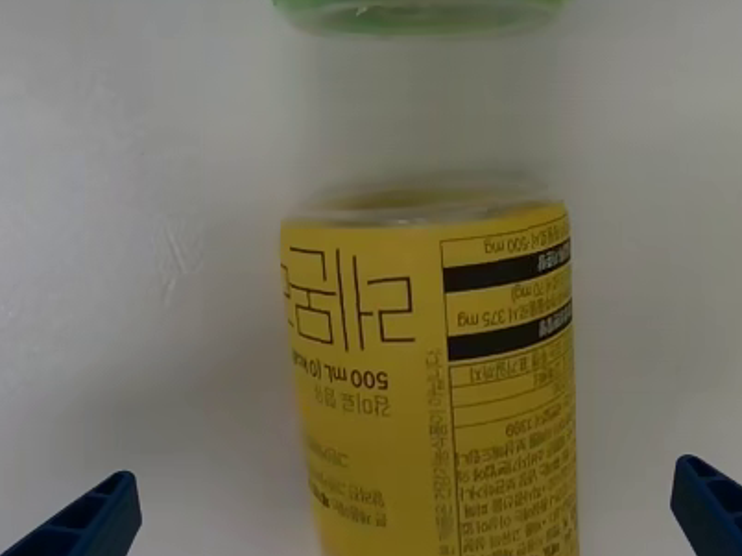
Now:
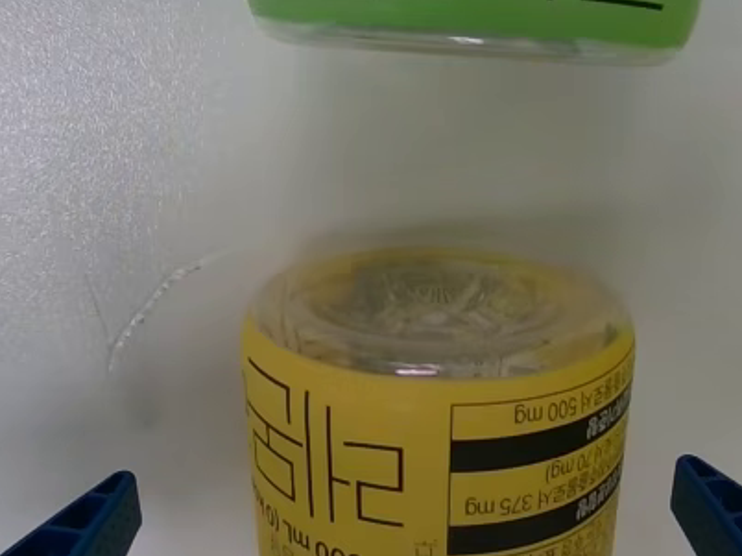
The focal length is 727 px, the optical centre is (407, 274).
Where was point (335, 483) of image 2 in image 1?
[362, 316]
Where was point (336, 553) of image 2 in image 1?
[367, 375]
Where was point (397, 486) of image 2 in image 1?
[408, 308]
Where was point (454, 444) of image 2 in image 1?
[445, 270]
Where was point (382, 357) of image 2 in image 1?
[388, 218]
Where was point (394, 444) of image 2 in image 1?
[403, 275]
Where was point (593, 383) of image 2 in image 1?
[538, 227]
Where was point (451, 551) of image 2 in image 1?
[451, 357]
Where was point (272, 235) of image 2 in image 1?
[288, 190]
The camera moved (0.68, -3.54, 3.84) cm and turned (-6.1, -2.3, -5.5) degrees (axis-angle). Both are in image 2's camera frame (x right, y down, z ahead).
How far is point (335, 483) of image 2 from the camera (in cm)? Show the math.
In image 1: (362, 316)
Lens distortion: small
Without the rotation = (362, 316) rotated by (6.1, 2.3, 5.5) degrees = (391, 236)
Shift in y = 236 − 483 = -247 px
Pixels from centre = 236 − 274 = -38 px
Depth = (focal length × move down − pixels from centre × move ahead) / shift = (727 × (-3.54) − (-38) × 3.84) / (-247) = (-2573.58 − (-145.92)) / (-247) = -2427.66 / (-247) = 9.8 cm
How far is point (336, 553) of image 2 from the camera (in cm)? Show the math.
In image 1: (367, 375)
Lens distortion: small
Without the rotation = (367, 375) rotated by (6.1, 2.3, 5.5) degrees = (391, 294)
Shift in y = 294 − 553 = -259 px
Pixels from centre = 294 − 274 = 20 px
Depth = (focal length × move down − pixels from centre × move ahead) / shift = (727 × (-3.54) − 20 × 3.84) / (-259) = (-2573.58 − 76.8) / (-259) = -2650.38 / (-259) = 10.2 cm
